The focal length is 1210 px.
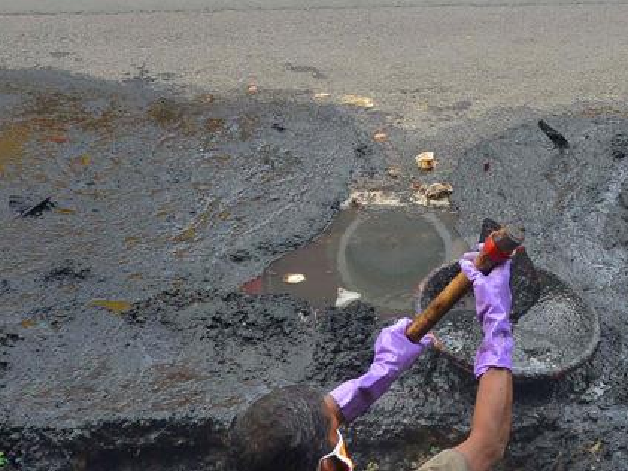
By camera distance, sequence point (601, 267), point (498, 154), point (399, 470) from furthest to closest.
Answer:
point (498, 154)
point (601, 267)
point (399, 470)

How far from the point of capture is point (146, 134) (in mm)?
5354

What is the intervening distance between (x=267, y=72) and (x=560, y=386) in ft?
9.62

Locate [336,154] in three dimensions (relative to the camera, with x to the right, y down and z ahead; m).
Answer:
(0.10, -0.35, 5.12)

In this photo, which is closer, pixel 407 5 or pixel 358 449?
pixel 358 449

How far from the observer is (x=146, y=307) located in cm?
408

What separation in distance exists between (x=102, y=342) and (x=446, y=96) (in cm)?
243

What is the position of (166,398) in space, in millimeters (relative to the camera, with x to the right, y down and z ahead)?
(-434, 481, 3621)

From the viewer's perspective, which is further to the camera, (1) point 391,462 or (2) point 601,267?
(2) point 601,267

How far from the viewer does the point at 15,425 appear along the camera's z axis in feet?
11.5

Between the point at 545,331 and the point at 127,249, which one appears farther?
the point at 127,249

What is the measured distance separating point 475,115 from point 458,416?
223 cm

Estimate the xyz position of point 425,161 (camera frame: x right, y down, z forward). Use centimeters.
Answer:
(46, -31, 500)

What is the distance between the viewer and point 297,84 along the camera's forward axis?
19.3ft

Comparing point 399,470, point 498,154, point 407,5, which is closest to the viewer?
point 399,470

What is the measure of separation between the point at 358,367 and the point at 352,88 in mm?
2346

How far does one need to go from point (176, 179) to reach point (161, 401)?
5.04 feet

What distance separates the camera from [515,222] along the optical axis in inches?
179

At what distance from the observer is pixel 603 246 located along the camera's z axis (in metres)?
4.36

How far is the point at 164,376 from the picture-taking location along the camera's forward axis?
372cm

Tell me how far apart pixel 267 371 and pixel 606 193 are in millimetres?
1719

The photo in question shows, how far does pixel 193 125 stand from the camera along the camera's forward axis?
214 inches

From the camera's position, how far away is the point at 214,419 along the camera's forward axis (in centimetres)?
354
